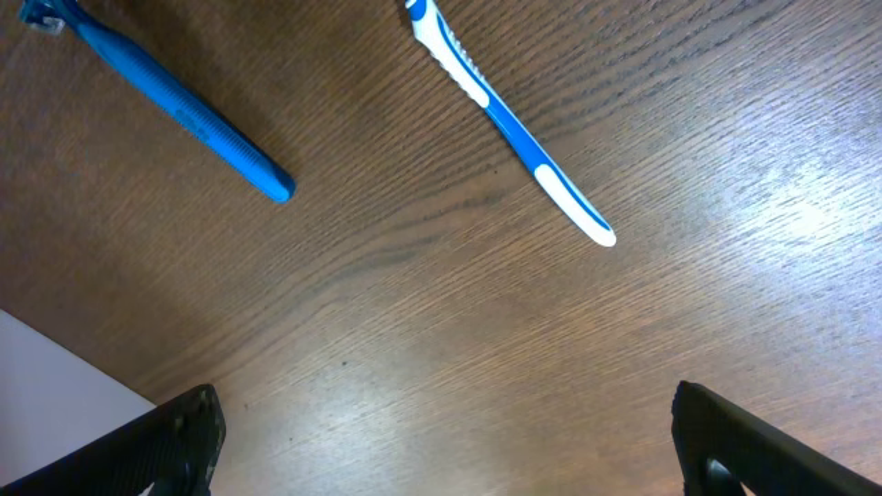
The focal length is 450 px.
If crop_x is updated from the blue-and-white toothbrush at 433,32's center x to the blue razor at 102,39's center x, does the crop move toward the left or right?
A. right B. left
B.
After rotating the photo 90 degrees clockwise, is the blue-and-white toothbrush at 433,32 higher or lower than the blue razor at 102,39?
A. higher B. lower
B.
